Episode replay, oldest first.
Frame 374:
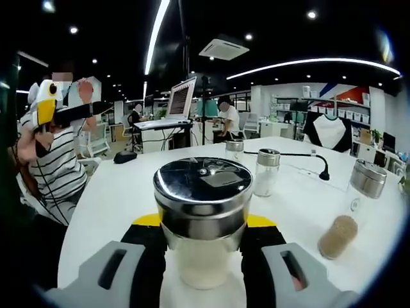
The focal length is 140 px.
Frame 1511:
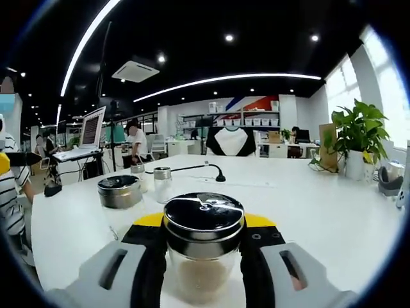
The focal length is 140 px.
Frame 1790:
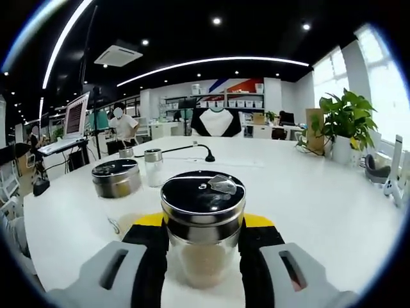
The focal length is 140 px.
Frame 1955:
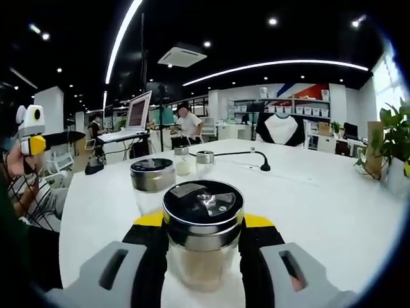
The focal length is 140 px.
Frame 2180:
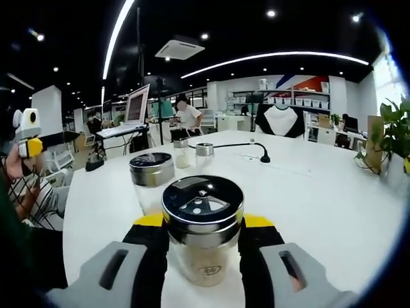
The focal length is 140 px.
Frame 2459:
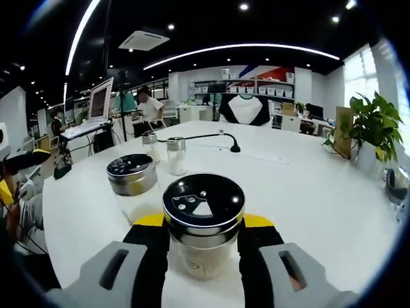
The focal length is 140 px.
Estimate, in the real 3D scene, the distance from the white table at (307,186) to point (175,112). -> About 3630 millimetres, straight-line.
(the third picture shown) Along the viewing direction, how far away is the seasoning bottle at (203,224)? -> Close to 64 millimetres.
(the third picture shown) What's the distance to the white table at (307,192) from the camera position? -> I'd say 244 millimetres.
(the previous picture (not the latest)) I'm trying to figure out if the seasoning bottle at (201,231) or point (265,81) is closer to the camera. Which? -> The seasoning bottle at (201,231) is nearer.
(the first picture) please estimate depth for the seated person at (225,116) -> 2286 millimetres or so.
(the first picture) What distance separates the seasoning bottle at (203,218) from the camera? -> Around 53 millimetres.
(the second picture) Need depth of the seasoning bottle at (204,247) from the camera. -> 65 millimetres from the camera.
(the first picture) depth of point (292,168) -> About 360 millimetres from the camera.
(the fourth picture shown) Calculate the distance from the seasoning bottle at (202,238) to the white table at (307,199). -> Roughly 305 millimetres.
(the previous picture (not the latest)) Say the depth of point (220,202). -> Its depth is about 77 millimetres.
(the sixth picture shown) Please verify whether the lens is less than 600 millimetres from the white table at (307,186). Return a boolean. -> true
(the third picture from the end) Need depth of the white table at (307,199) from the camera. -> That's 235 millimetres.
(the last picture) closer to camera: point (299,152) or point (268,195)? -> Point (268,195) sits closer.
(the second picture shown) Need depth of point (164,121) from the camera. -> About 5681 millimetres from the camera.
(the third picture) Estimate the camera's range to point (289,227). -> About 160 millimetres from the camera.
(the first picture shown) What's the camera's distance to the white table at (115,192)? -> Approximately 242 millimetres.
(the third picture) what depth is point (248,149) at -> 653 millimetres from the camera.
